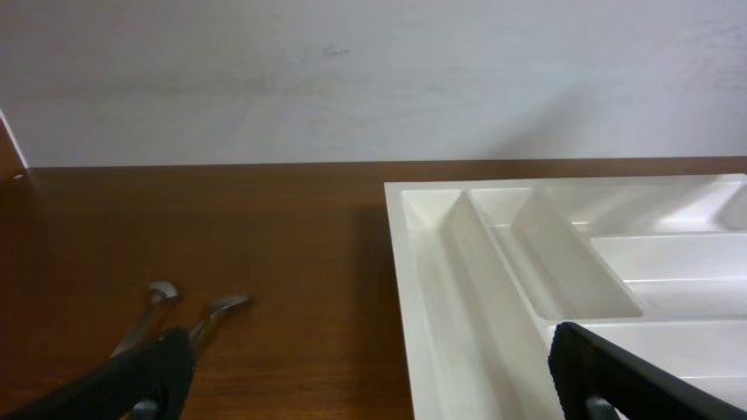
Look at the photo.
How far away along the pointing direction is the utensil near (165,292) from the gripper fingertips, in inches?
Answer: 8.3 in
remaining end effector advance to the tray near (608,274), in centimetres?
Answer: 18.1 cm
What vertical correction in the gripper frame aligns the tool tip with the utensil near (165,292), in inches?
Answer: down: 5.9 in
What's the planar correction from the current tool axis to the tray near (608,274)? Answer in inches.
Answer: right: 7.5 in, then down: 4.3 in
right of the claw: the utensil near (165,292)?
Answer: no
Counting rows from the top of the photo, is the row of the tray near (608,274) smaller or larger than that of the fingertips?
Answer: smaller
